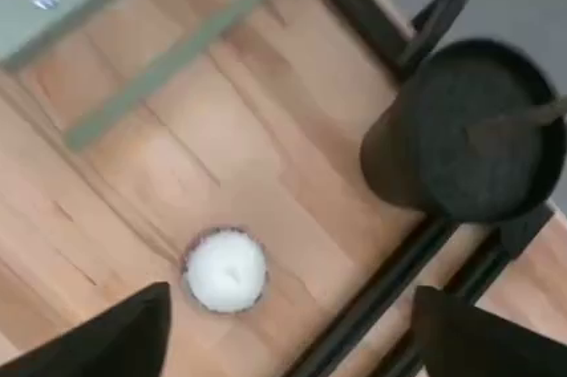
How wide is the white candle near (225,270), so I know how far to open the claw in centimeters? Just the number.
5.9
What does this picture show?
A wooden surface seen from above holds a small round white object that looks like a candle, a dark cup-shaped container, black bars and a green strip, with dark gripper fingers at the bottom edge.
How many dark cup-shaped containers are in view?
There is one dark cup-shaped container.
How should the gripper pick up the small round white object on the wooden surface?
Gently, by its sides.
